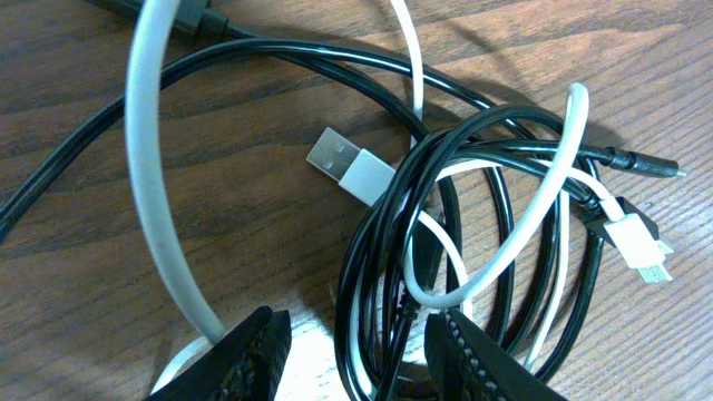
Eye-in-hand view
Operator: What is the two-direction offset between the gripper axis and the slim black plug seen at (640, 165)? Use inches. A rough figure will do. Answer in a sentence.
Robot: To line the gripper up with the slim black plug seen at (640, 165) in its own frame, it should move 4 in right and 1 in up.
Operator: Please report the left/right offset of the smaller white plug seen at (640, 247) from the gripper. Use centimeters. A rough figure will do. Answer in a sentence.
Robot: Taken left-right from the claw, the smaller white plug seen at (640, 247) is located 10 cm right.
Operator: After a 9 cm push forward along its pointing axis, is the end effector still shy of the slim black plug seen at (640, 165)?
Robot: No.
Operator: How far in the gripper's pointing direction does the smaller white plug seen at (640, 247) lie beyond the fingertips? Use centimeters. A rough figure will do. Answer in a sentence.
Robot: The smaller white plug seen at (640, 247) lies ahead of the gripper tips, along the gripper axis, by 4 cm.
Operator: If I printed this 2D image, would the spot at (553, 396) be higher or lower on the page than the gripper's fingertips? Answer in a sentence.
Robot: The spot at (553, 396) is lower in the 2D image.
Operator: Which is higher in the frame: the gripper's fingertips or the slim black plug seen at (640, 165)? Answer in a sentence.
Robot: The slim black plug seen at (640, 165) is higher in the frame.
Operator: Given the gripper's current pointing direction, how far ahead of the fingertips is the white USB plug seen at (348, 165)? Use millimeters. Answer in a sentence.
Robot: In the gripper's forward direction, the gap from the tips to the white USB plug seen at (348, 165) measures 34 mm.
